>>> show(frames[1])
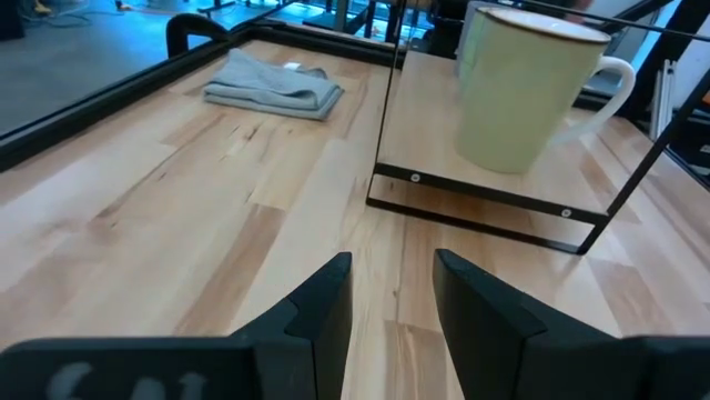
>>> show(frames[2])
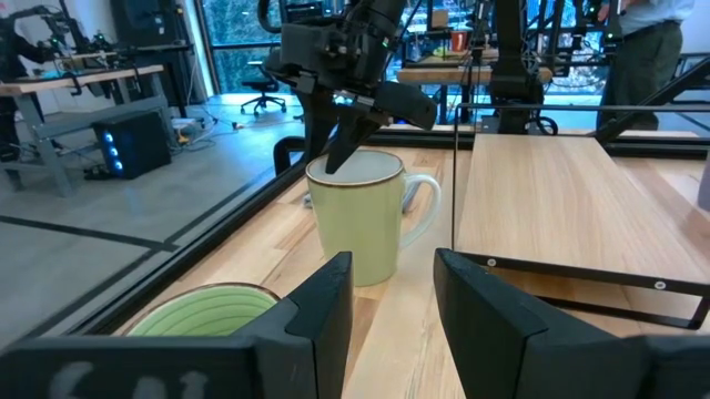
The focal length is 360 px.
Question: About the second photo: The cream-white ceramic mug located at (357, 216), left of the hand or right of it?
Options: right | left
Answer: left

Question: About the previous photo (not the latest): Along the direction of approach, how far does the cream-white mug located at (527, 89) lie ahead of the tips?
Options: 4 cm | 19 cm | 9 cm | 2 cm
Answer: 19 cm

